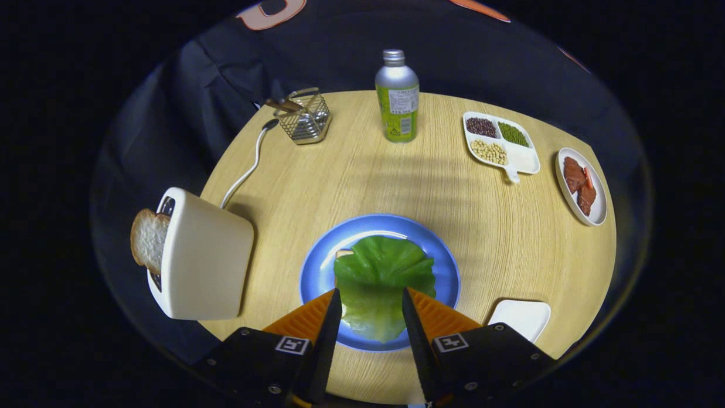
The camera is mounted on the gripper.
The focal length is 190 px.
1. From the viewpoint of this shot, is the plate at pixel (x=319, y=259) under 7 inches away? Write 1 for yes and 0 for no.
0
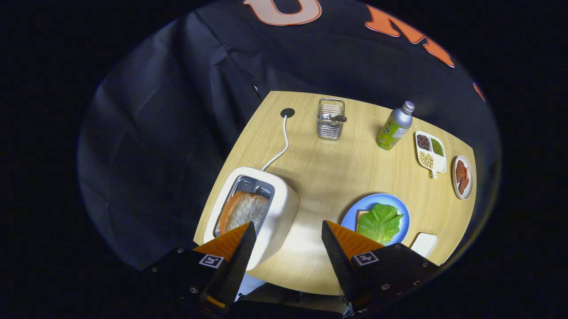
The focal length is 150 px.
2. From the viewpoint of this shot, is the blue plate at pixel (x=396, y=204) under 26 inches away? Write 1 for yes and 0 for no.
1
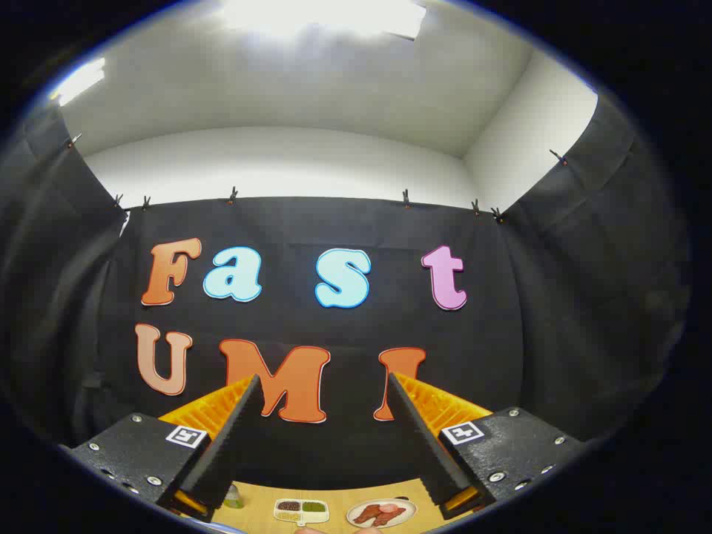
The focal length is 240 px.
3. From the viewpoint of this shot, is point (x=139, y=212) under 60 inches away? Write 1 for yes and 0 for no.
1
